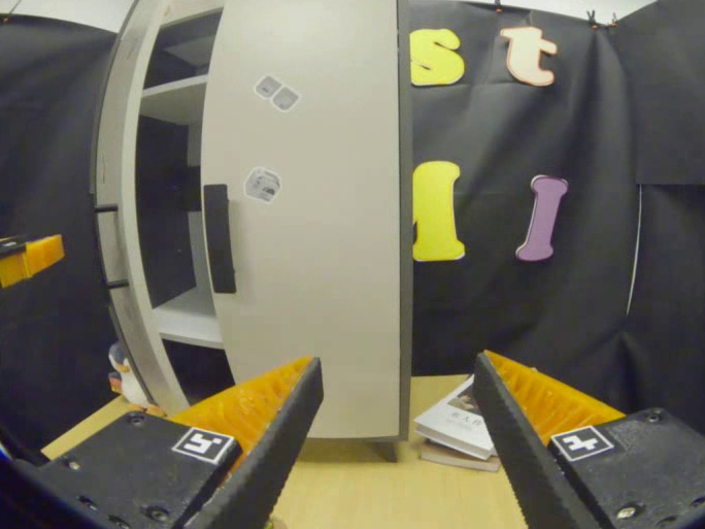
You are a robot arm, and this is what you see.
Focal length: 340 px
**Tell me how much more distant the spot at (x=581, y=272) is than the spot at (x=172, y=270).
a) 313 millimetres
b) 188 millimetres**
b)

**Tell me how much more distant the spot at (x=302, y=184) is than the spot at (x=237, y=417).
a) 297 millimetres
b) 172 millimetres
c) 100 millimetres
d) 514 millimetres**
a)

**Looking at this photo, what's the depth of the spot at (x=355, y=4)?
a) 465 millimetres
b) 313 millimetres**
b)

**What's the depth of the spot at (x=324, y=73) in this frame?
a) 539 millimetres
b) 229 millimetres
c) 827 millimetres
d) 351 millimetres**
d)

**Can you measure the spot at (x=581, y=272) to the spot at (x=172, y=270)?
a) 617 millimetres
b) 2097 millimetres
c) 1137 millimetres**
c)

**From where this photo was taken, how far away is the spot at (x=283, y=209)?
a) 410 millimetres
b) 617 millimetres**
a)

